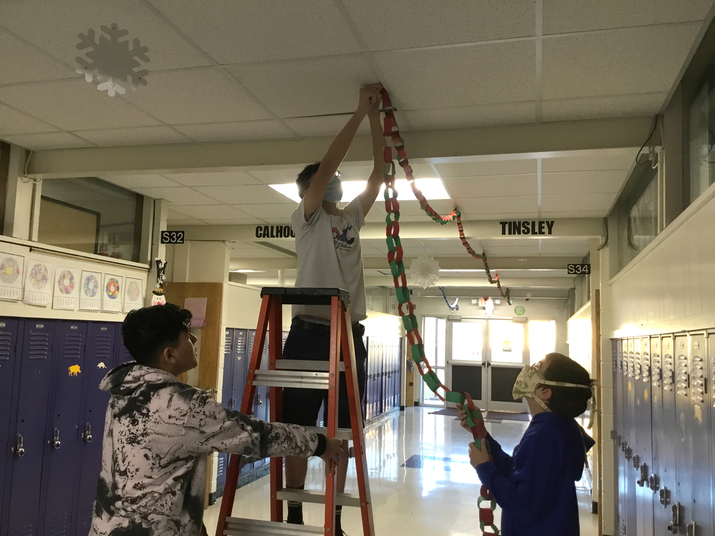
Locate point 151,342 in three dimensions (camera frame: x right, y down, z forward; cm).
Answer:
(-66, 24, 181)

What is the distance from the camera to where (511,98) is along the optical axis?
2828 mm

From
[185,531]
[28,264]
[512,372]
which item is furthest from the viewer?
[512,372]

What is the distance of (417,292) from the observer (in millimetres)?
13867

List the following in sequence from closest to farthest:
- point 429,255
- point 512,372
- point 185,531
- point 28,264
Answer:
1. point 185,531
2. point 28,264
3. point 429,255
4. point 512,372

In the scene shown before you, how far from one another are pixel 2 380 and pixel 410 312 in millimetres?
2960

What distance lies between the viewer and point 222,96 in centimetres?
289

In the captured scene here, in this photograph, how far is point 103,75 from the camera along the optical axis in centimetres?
237

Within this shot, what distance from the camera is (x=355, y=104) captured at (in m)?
2.94

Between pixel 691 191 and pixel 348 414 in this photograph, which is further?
pixel 691 191

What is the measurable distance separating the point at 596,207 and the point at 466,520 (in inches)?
125

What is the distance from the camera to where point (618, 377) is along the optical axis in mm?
4219

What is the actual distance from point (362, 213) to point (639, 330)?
1.95 m

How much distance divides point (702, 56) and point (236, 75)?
209cm

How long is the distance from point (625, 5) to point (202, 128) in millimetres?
2302

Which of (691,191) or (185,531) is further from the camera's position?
(691,191)

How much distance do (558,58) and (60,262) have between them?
3.58m

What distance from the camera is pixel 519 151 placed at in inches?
124

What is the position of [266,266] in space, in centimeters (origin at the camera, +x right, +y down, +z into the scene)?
(-142, -3, 885)

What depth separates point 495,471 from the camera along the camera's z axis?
1825mm

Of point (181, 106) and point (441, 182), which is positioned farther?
point (441, 182)

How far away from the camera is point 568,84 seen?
2.65m

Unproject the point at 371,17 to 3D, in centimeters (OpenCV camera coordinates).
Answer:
(5, -94, 213)
